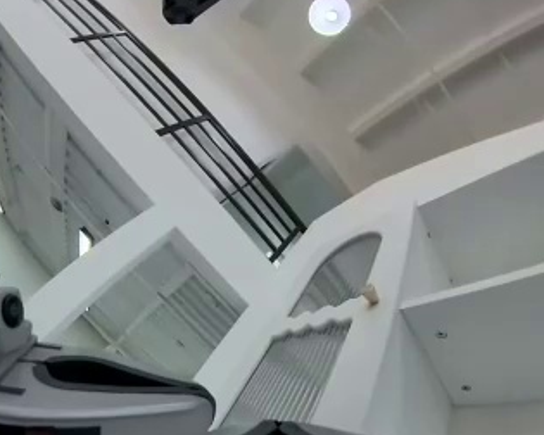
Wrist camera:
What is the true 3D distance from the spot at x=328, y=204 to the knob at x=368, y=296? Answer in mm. 3811 millimeters
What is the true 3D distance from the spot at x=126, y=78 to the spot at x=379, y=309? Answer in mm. 3079 millimeters
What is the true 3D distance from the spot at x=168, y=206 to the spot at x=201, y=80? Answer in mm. 2354 millimeters
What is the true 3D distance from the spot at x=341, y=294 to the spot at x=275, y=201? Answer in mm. 2519 millimeters
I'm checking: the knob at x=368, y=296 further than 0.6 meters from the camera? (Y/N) N
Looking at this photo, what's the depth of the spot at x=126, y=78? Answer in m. 2.437 meters
